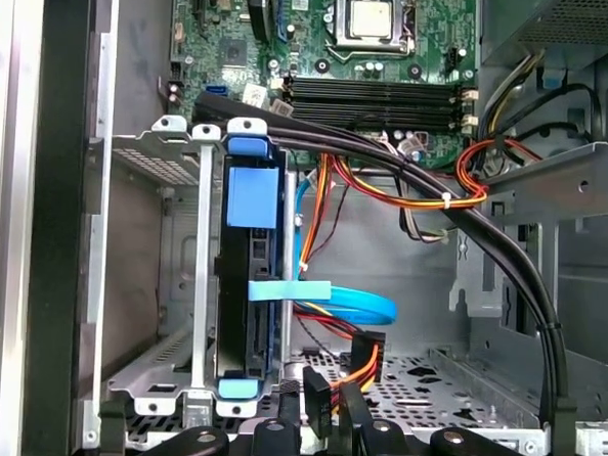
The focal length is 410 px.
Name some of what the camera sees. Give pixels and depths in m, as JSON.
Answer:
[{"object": "drive cage", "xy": [204, 265], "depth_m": 0.177}, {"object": "disk", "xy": [233, 321], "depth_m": 0.178}]

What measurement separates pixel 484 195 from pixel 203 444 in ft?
0.70

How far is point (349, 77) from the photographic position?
0.33 meters

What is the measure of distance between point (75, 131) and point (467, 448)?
0.17 meters

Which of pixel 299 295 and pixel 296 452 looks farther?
pixel 299 295

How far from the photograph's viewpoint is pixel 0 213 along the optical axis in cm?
32.3

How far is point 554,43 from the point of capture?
305mm

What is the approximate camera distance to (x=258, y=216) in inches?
6.93

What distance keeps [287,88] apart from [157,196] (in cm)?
12.9

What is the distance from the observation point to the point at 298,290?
0.17m

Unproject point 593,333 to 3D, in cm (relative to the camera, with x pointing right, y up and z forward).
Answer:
(18.2, -6.7, 25.3)

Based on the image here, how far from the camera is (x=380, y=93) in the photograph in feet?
1.05

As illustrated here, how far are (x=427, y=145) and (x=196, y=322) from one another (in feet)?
0.77

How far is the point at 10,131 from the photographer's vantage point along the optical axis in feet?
1.07

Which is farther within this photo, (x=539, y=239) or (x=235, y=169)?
(x=539, y=239)

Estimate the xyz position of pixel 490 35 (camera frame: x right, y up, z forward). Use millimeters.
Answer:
(149, 154, 328)

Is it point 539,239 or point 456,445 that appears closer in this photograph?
point 456,445

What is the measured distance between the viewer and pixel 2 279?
1.050 ft
